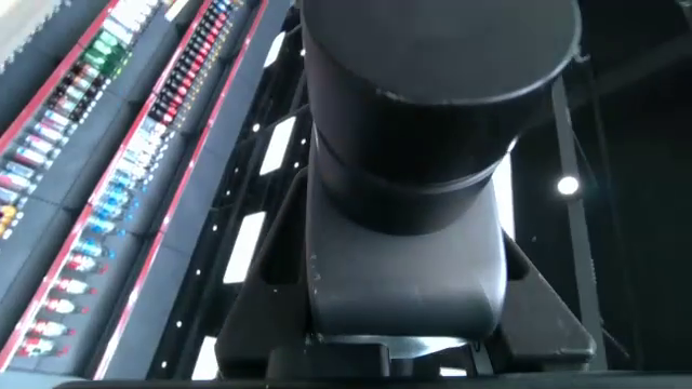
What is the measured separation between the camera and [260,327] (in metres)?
0.07

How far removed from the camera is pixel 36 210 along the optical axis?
6.915 feet

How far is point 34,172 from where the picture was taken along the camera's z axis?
2.12 metres

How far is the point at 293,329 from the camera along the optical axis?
73 mm

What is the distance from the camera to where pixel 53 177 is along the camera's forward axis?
2164mm
